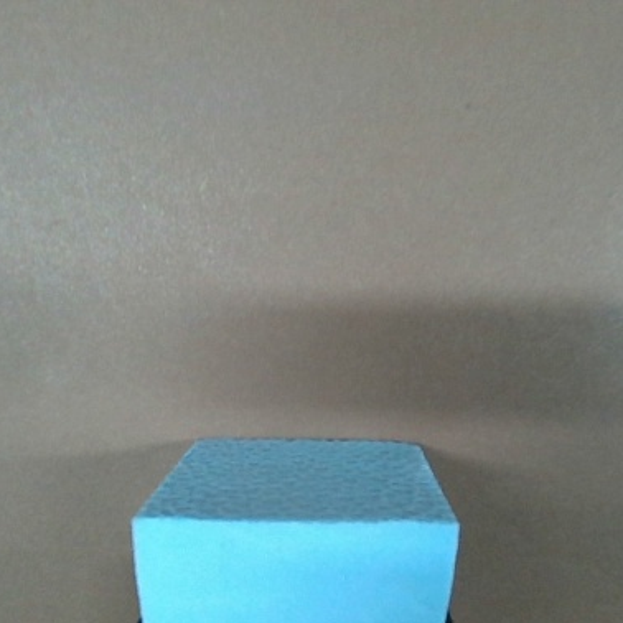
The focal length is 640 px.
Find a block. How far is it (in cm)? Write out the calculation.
Pixel: (294, 559)
Endpoints: (142, 615), (445, 615)
Size in the image = 445 - 142 = 303 px
True size ≈ 5.9 cm
Distance from the camera = focal length · true size / size in the image = 640 · 5.9 / 303 = 12.5 cm
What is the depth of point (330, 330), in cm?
16.8
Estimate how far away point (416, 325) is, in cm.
16.8
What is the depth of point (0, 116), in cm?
15.5
